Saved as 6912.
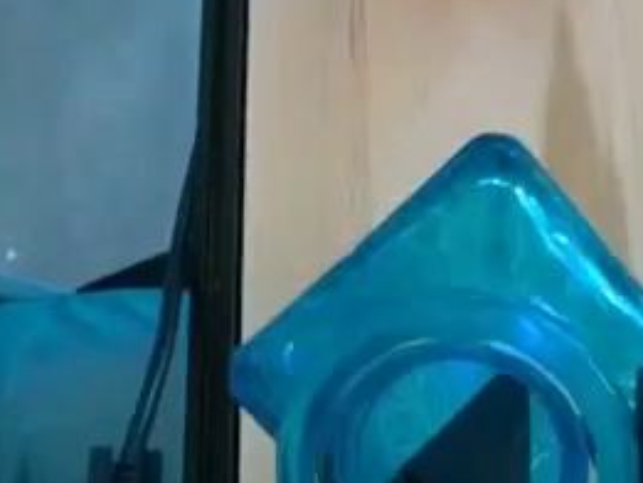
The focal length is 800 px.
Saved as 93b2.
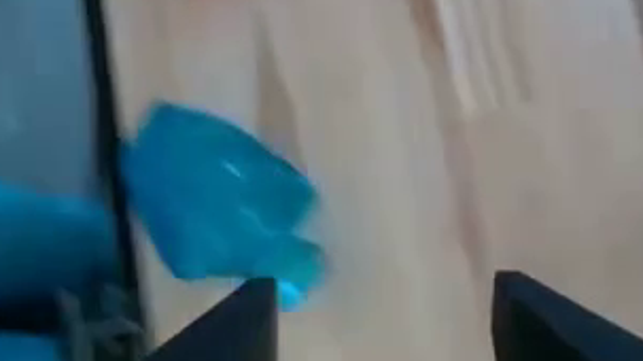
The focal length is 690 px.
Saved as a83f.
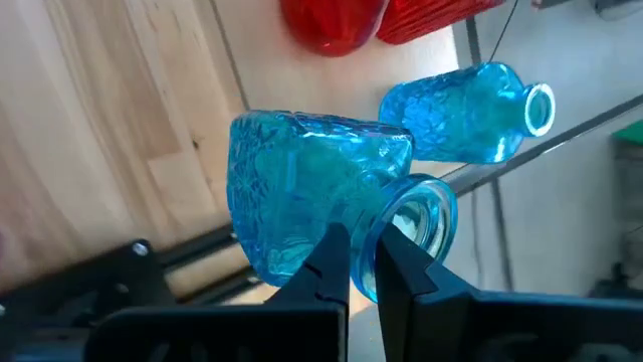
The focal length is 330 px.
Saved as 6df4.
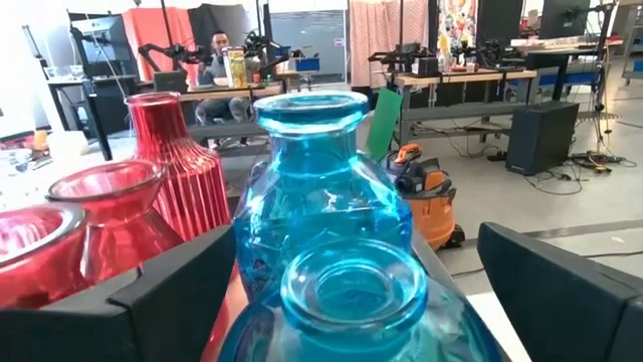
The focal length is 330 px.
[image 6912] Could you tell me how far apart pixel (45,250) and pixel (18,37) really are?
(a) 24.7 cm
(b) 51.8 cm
b
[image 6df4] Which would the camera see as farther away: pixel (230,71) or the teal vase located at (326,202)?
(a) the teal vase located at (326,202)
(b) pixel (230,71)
b
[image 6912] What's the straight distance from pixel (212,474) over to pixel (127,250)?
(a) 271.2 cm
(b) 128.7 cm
b
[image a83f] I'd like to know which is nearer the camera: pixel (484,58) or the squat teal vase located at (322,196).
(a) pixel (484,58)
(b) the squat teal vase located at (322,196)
b
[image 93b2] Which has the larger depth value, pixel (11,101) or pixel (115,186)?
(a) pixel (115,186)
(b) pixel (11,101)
b
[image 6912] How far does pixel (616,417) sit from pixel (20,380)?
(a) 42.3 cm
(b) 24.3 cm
a
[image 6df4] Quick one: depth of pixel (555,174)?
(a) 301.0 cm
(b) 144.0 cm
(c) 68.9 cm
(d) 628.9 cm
a
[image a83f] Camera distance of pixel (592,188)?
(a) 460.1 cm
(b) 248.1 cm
b
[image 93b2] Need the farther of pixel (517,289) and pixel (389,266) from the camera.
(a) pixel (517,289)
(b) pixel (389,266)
b
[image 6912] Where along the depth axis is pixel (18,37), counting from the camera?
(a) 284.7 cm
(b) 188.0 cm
b
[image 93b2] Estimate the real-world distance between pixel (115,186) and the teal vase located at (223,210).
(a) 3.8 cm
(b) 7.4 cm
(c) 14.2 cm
c
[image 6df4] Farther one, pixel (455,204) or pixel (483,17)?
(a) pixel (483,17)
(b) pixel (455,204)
a
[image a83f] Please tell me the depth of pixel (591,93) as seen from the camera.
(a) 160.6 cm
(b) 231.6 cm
b
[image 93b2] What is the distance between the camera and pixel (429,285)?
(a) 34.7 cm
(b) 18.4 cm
a
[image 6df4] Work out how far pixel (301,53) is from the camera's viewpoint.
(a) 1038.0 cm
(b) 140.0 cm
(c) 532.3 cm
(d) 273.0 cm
c
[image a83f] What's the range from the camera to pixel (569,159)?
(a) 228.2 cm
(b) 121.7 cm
a
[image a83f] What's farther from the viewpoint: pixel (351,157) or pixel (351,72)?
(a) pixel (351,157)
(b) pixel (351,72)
b
